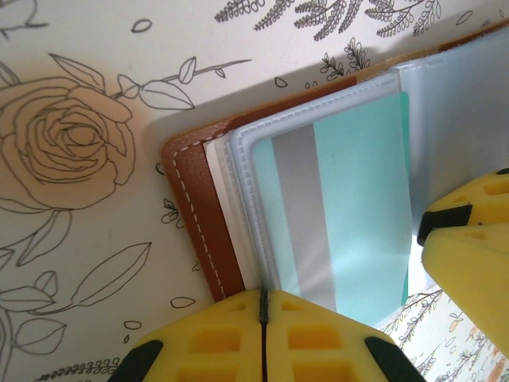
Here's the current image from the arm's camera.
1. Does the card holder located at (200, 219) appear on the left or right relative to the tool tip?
Left
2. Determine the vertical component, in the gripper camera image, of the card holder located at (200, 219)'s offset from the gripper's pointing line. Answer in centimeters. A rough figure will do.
3 cm up
